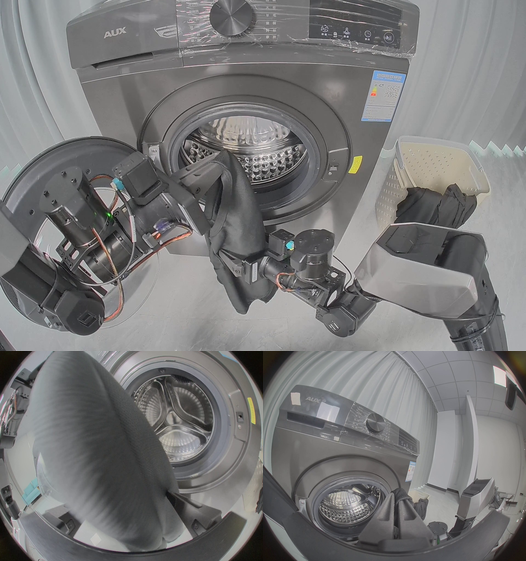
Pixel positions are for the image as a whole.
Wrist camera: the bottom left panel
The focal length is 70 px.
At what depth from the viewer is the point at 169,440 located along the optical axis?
0.44 meters

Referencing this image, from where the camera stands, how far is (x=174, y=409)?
1.023 ft

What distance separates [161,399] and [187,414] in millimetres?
172

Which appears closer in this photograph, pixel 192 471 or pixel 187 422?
pixel 192 471

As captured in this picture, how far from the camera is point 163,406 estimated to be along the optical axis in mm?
338

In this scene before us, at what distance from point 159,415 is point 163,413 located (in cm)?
2.7

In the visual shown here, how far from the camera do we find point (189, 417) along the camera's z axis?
28.8 cm

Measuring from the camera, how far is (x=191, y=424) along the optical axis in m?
0.30

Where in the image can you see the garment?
(104,460)

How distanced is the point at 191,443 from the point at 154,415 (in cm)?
28.7

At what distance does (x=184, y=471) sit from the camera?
0.18 m

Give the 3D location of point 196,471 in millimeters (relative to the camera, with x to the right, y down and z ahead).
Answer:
(173, 43, 147)

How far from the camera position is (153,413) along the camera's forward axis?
407 mm

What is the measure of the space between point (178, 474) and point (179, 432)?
12.23 inches

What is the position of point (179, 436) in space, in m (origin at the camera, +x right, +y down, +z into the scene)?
(0.296, -0.117, 0.384)

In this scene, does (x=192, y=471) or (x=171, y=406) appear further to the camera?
(x=171, y=406)

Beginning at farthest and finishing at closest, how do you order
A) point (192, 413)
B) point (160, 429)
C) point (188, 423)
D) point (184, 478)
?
1. point (160, 429)
2. point (188, 423)
3. point (192, 413)
4. point (184, 478)

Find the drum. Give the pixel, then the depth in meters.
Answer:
(180, 414), 0.305 meters

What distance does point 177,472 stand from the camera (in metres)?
0.19
